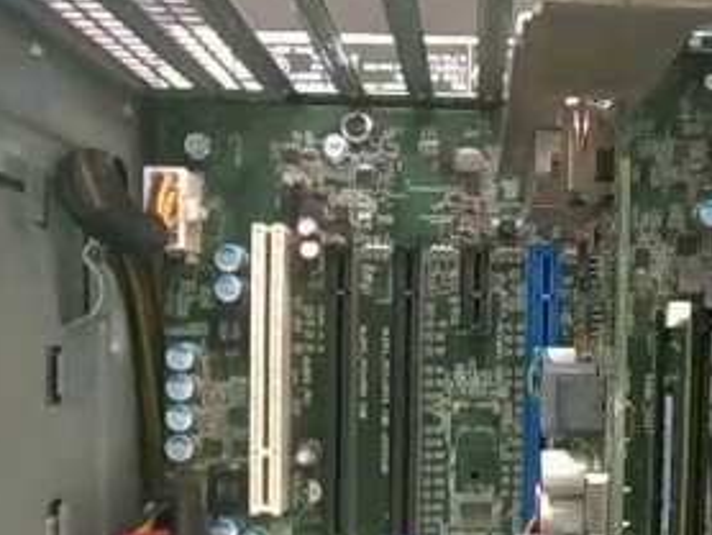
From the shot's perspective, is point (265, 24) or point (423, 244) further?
point (423, 244)

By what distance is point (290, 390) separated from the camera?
311 mm

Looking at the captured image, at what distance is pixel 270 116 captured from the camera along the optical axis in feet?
1.058

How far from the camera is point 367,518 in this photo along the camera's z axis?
30.6 centimetres

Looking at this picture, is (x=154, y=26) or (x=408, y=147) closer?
(x=154, y=26)

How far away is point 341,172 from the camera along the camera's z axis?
318 mm

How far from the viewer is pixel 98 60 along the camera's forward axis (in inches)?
11.07

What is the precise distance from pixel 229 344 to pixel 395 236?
6.0 cm

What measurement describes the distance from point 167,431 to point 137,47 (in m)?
0.112

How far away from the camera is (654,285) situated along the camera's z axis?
0.303 m

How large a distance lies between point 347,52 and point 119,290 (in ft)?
0.323

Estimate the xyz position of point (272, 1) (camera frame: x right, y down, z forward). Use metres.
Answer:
(-0.017, -0.057, 0.232)

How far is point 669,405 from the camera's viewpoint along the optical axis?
0.971 ft

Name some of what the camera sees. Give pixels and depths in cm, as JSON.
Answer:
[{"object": "board", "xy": [464, 195], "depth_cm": 31.3}]

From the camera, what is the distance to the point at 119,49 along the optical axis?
0.896 ft

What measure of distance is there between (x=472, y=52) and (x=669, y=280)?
96 millimetres

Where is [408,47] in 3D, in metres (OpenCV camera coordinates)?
(0.014, -0.054, 0.261)

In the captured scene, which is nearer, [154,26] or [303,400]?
[154,26]
